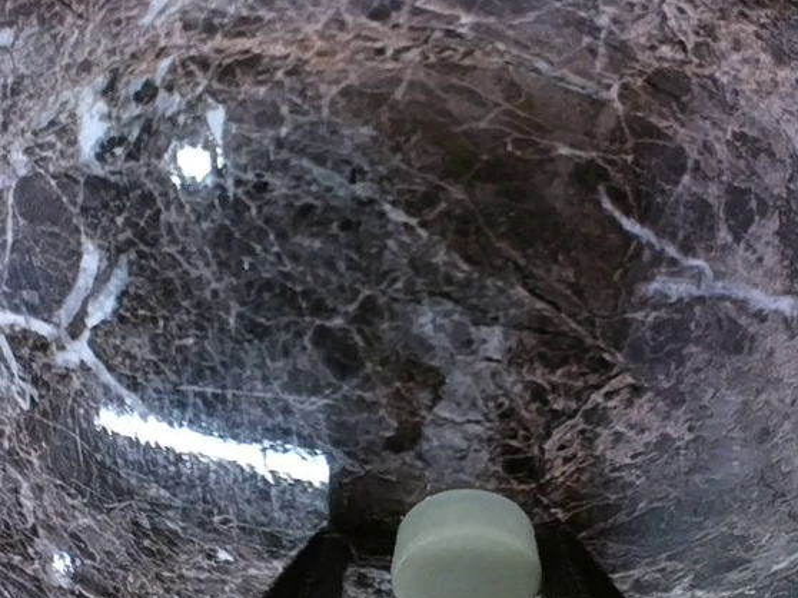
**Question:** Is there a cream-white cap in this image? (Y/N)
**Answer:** Y

